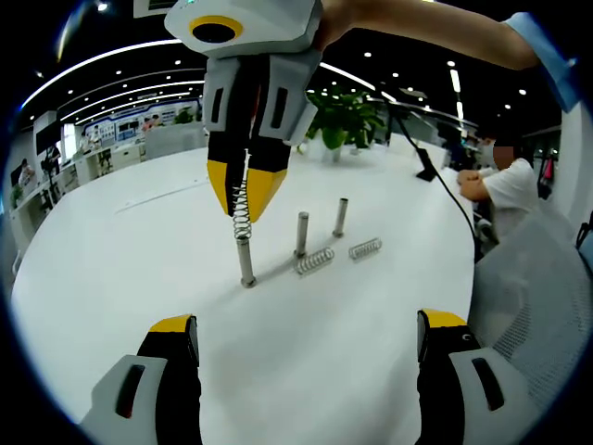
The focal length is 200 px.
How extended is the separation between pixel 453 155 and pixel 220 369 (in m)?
5.58

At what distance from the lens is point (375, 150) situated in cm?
124.4

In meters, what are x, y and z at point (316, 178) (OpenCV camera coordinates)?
(0.033, -0.128, 0.530)

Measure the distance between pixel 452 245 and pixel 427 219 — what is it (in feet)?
0.33

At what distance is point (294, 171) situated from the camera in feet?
1.88

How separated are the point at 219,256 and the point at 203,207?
0.512 feet

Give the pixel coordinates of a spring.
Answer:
[242,216]

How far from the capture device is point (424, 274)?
229mm

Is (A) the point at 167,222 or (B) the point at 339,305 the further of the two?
(A) the point at 167,222

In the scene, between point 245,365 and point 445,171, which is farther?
point 445,171

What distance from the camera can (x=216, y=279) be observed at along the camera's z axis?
200 millimetres

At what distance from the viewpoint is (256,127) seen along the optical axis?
0.383ft

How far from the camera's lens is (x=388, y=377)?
11.6cm

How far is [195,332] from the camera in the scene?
87 mm

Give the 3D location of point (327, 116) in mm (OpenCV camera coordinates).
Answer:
(77, -362, 580)

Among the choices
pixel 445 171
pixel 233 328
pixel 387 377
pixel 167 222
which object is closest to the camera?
pixel 387 377

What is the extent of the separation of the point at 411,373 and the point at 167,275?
0.915ft

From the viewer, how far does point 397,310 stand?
0.594 feet
